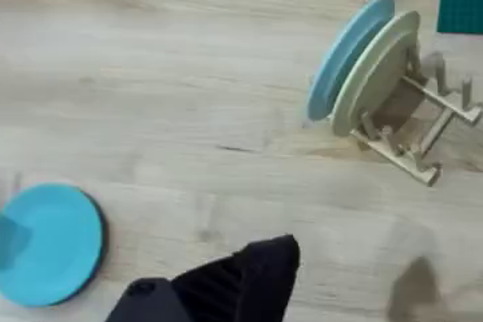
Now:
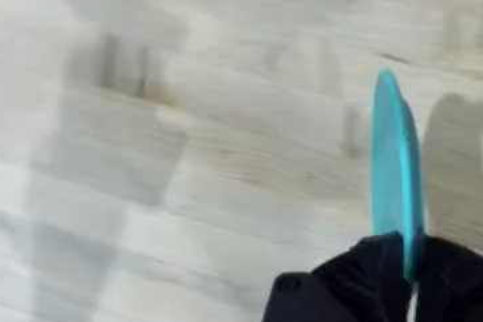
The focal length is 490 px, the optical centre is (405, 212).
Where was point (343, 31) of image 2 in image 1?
[188, 134]
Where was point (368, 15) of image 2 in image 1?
[209, 118]
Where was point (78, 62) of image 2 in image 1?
out of view
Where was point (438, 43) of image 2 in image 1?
[269, 131]
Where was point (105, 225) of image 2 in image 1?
out of view
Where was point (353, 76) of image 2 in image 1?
[199, 169]
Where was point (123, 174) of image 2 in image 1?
out of view
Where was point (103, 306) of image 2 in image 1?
out of view
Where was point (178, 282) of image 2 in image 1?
out of view
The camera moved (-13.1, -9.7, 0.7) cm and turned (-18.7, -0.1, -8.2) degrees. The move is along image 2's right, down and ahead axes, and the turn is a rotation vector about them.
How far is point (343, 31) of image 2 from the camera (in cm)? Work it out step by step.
Match in image 1: (188, 134)
Lens distortion: small
With the camera's turn undone = (188, 134) rotated by (18.7, 0.1, 8.2) degrees = (189, -81)
Shift in x = 189 - 343 = -154 px
Pixels from centre = 189 - 405 = -216 px
Depth = (focal length * move right - pixels from centre * move ahead) / shift = (490 * (-13.1) - (-216) * 0.7) / (-154) = (-6419 - (-151.2)) / (-154) = -6267.8 / (-154) = 40.7 cm
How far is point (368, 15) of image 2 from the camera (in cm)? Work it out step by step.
Match in image 1: (209, 118)
Lens distortion: small
With the camera's turn undone = (209, 118) rotated by (18.7, 0.1, 8.2) degrees = (213, -98)
Shift in x = 213 - 368 = -155 px
Pixels from centre = 213 - 405 = -192 px
Depth = (focal length * move right - pixels from centre * move ahead) / shift = (490 * (-13.1) - (-192) * 0.7) / (-155) = (-6419 - (-134.4)) / (-155) = -6284.6 / (-155) = 40.5 cm
